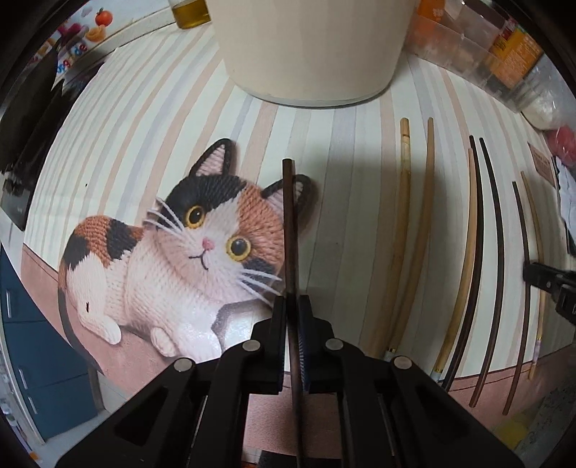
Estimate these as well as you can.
Question: Let me check the distance from the dark brown chopstick at (289, 230) to the counter at (144, 126). Round it. Write numbers in words.
Answer: seven inches

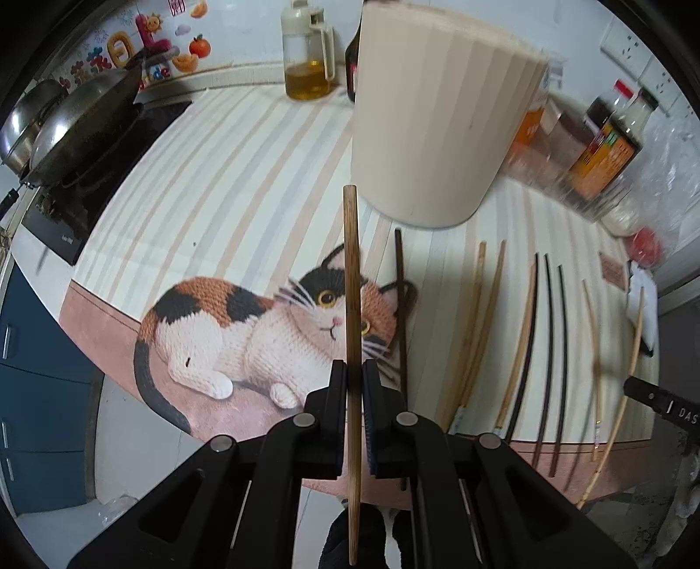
Question: Let me check the distance from the striped mat at (228, 175) to the brown wooden chopstick at (351, 280). Round it. Write numbers in words.
Answer: eleven inches

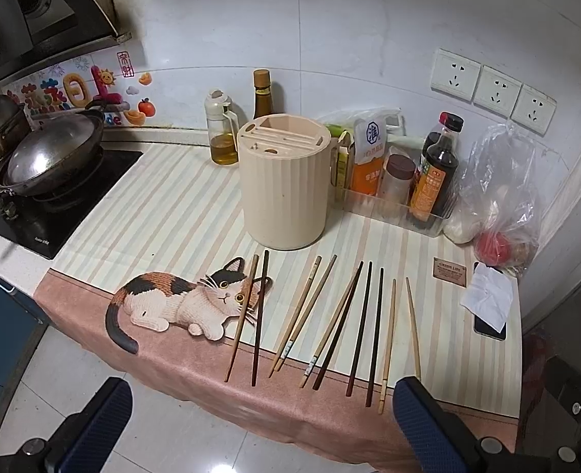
Question: Let me check the distance from the cream holder at (285, 182) to the spot at pixel (229, 439). Round it. Write numbers in words.
Answer: thirty-nine inches

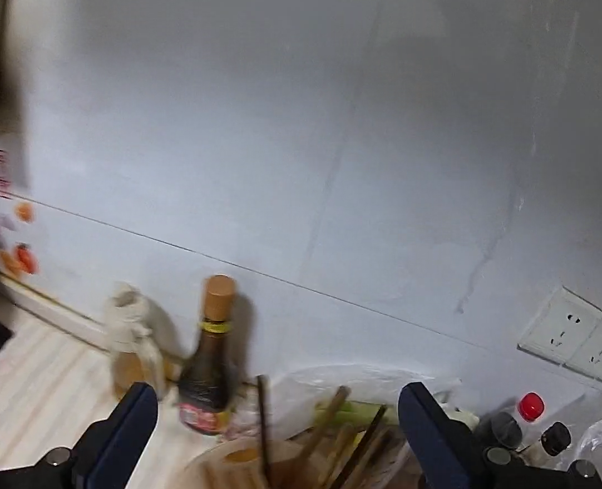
Question: Let me check the distance from the oil jug at (134, 341) to the striped bench at (39, 414). Round it. Write numbers in words.
Answer: nine inches

